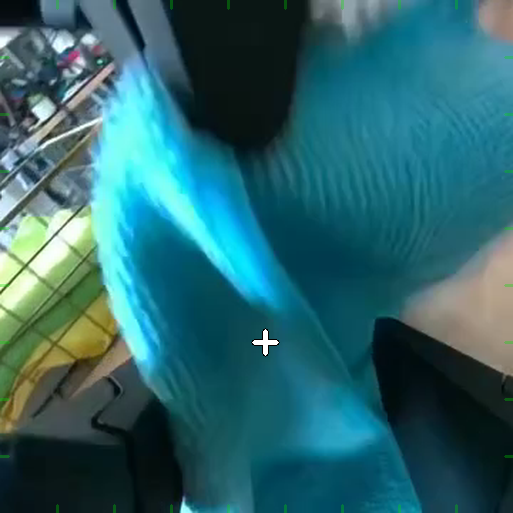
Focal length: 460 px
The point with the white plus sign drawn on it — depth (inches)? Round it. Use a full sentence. The z-distance from the camera to the point with the white plus sign drawn on it is 3 inches.
